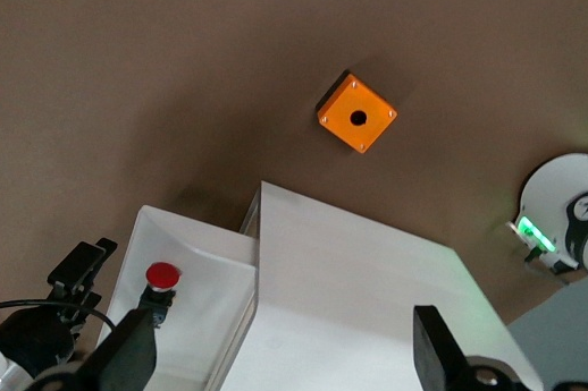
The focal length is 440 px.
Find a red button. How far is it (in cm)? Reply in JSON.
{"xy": [161, 275], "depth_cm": 52.7}
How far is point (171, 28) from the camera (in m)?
0.577
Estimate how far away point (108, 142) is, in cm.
64.0
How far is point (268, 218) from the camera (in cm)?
57.2
